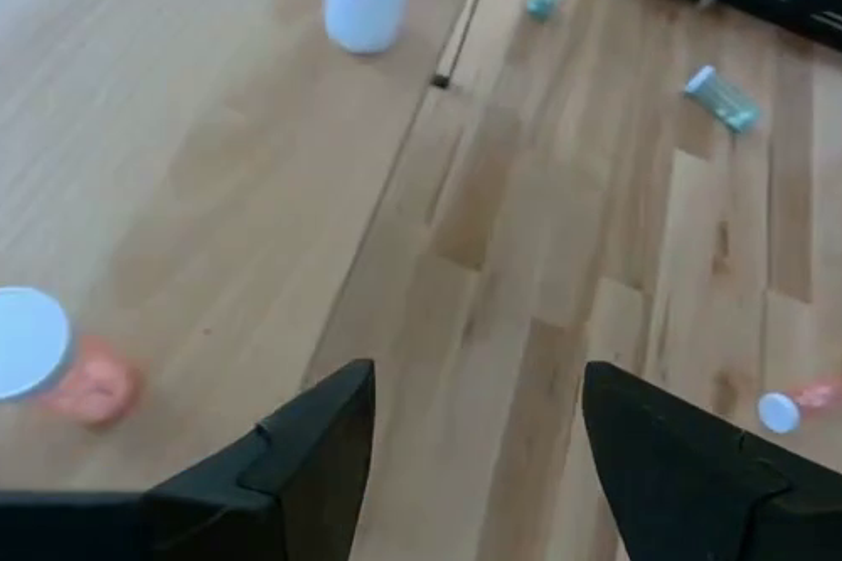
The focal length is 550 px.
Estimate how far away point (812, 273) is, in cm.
44.7
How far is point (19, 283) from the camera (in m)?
0.184
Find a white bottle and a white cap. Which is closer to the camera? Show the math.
White bottle: at (364, 12), depth ≈ 23.1 cm
White cap: at (22, 349), depth ≈ 12.2 cm
Compare the depths: 12.2 < 23.1
Closer to the camera: white cap
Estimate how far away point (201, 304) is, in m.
0.194
